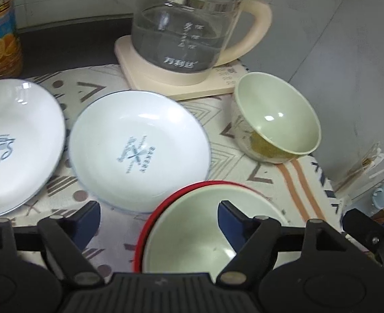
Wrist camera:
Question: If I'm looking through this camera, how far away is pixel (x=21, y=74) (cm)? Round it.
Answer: Roughly 31 cm

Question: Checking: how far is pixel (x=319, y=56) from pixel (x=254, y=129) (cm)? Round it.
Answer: Roughly 78 cm

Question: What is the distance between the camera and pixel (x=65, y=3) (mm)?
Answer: Roughly 323 mm

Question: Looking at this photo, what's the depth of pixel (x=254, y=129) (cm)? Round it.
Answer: Roughly 30 cm

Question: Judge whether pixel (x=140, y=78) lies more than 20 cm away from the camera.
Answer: Yes

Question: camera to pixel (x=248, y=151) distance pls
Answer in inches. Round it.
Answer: Roughly 14 in

